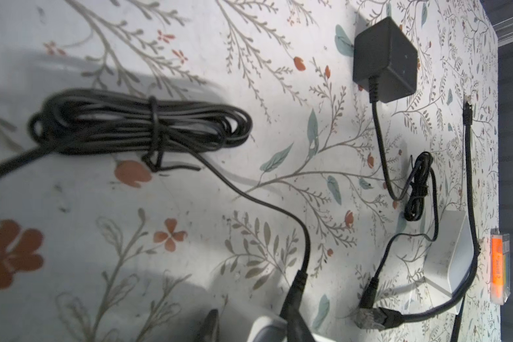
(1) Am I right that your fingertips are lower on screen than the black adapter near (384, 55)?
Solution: Yes.
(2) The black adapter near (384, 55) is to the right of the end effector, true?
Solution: Yes
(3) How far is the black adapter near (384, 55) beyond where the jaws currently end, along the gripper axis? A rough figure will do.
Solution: Approx. 11 cm.
